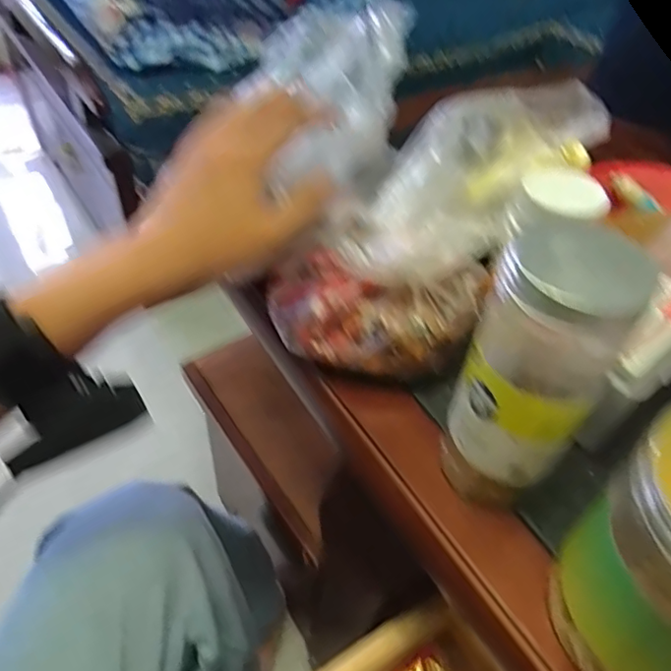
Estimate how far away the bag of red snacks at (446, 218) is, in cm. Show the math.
Opposite edges: (578, 79), (336, 367)
Actual size ≈ 24.4 cm
Apparent size = √((578 - 336)² + (367 - 79)²) = 376 px
Focal length ≈ 570 px
Distance from the camera = focal length · actual size / apparent size = 570 · 24.4 / 376 = 37.0 cm
